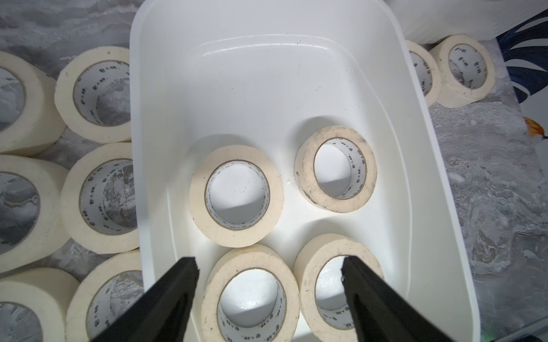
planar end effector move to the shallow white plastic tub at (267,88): 4 mm left, 46 mm up
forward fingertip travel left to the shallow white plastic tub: 254 mm
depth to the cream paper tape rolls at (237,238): 229 mm
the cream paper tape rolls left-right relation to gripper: Left
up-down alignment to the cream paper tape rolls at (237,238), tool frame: 93 mm down
